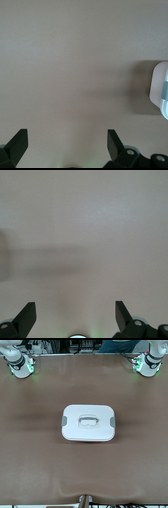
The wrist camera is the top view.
Give the depth of pixel (14,35) relative to the camera. Answer: Pixel (14,35) sits about 22.1 in away.
Give the depth of pixel (31,53) relative to the camera. Answer: Pixel (31,53) sits about 22.9 in away.
Give the depth of pixel (154,100) relative to the camera. Answer: Pixel (154,100) sits about 23.1 in away.
